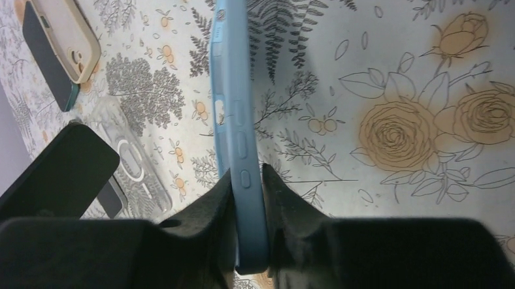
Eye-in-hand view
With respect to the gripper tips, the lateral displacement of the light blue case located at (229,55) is 0.009 m to the left.
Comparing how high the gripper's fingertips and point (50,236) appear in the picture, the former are higher.
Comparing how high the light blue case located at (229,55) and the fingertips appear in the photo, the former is higher.
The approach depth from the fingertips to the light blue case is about 0.028 m.
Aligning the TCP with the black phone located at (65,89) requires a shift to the left.
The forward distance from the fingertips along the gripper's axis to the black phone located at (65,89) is 0.204 m.
